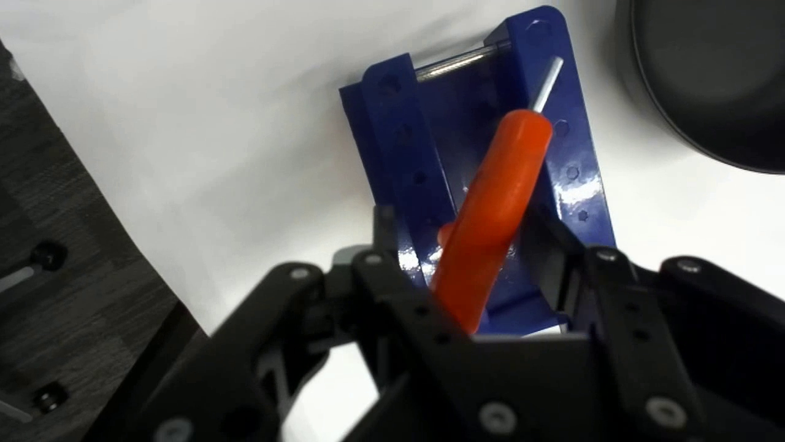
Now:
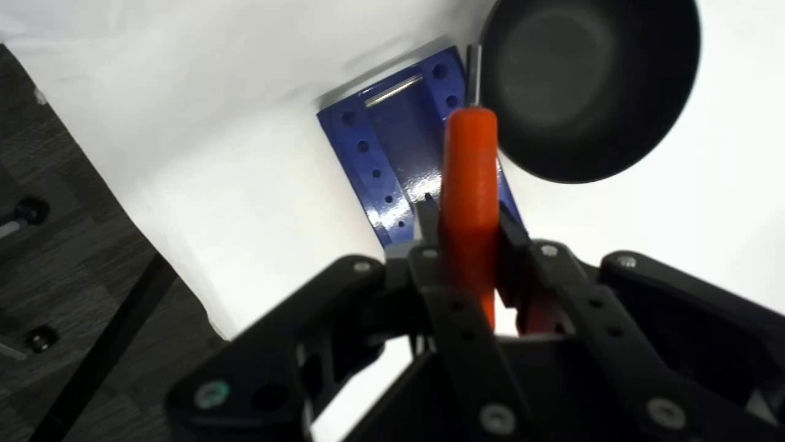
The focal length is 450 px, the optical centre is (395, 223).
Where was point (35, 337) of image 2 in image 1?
[44, 396]
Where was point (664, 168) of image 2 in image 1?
out of view
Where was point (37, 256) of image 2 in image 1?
[51, 305]
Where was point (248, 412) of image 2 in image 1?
on the gripper
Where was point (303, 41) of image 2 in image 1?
out of view
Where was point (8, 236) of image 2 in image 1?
[21, 283]
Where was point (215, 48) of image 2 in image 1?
out of view
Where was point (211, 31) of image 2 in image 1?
out of view
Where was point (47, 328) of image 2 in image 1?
[57, 385]
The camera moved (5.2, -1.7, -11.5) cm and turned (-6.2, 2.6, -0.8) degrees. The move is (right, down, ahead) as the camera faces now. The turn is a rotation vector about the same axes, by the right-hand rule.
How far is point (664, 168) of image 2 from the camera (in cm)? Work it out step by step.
Match in image 1: out of view, so can't triangulate
Depth by eye ≈ 41.4 cm
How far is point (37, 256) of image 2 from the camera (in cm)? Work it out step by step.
Match in image 1: (51, 305)
Lens distortion: small
Corrected for the turn = (51, 305) rotated by (6.2, -2.6, 0.8) degrees = (22, 253)
Shift in x = 22 - 37 = -15 px
Pixels from centre = 22 - 395 = -373 px
Depth = (focal length · move right - pixels from centre · move ahead) / shift = (450 · 5.2 - (-373) · (-11.5)) / (-15) = (2340 - 4289.5) / (-15) = -1949.5 / (-15) = 130.0 cm
